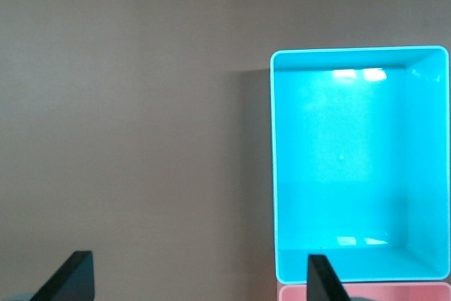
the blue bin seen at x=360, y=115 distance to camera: 59.0 cm
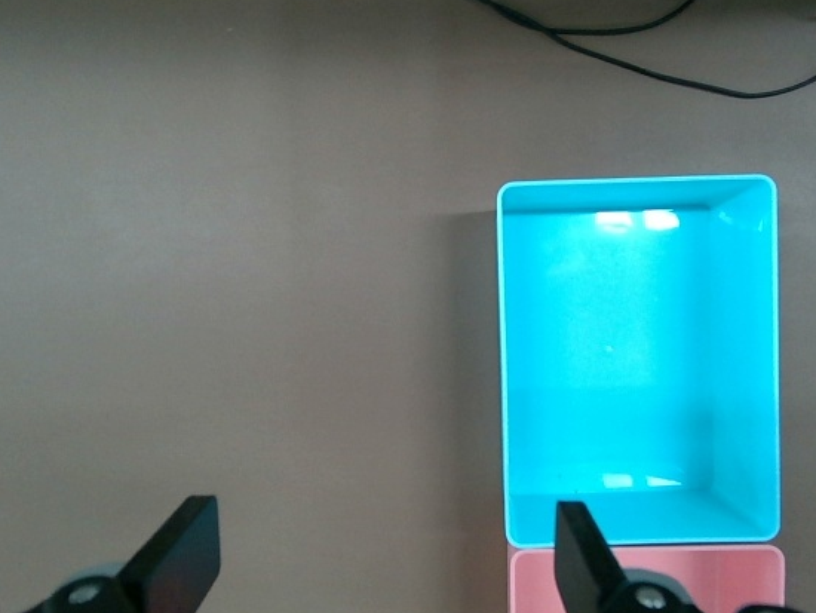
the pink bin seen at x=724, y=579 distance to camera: 58.7 cm
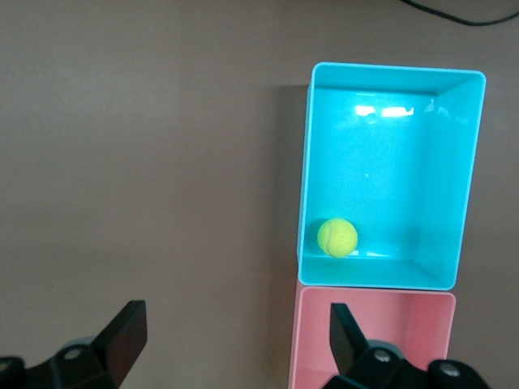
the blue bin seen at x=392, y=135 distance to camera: 53.7 cm
